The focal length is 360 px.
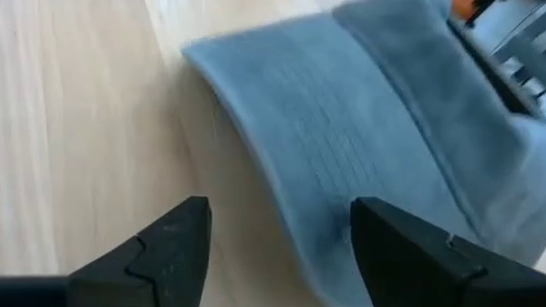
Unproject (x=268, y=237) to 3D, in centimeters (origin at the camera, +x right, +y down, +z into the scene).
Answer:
(-0.2, 2.9, 12.4)

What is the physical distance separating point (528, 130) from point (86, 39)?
0.178 metres

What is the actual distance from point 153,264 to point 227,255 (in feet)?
0.173

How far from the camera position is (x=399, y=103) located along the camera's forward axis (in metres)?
0.143

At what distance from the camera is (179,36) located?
6.19 inches

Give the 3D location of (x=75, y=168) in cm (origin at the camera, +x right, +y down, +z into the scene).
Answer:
(-5.8, 0.4, 10.1)

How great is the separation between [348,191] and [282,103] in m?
0.036

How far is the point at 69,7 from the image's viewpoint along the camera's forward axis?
0.436 ft

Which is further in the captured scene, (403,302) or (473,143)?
(473,143)

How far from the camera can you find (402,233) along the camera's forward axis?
3.13 inches

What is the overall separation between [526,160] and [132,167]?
14.7 cm

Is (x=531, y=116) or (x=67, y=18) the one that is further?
(x=531, y=116)

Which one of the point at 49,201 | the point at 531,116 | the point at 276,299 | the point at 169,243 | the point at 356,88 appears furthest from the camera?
the point at 531,116

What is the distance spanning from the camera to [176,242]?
2.80 inches

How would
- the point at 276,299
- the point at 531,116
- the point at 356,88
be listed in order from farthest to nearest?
the point at 531,116 → the point at 356,88 → the point at 276,299

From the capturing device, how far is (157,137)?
4.82 inches

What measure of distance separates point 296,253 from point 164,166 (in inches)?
2.01

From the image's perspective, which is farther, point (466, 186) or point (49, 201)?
point (466, 186)

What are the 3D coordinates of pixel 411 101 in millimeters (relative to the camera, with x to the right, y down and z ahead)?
(55, -21, 146)

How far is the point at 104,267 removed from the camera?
0.195 feet

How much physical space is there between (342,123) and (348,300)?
57mm

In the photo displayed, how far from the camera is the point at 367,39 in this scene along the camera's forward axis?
156mm

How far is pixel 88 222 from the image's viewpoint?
0.314 ft
